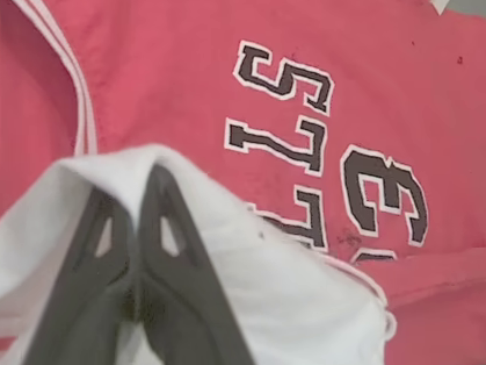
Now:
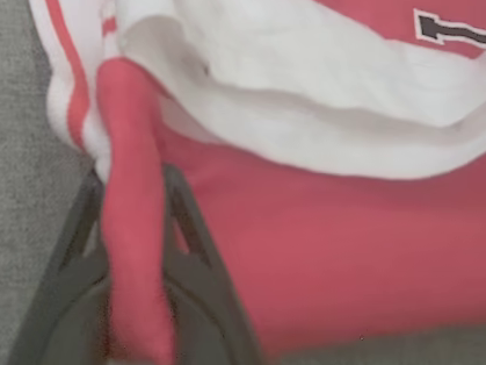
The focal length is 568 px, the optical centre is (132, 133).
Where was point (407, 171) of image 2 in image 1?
out of view
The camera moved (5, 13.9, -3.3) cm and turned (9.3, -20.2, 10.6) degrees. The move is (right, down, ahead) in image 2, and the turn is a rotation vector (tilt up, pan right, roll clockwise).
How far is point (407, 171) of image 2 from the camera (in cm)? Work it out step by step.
Same point in image 1: out of view, so can't triangulate
Estimated depth ≈ 14.4 cm
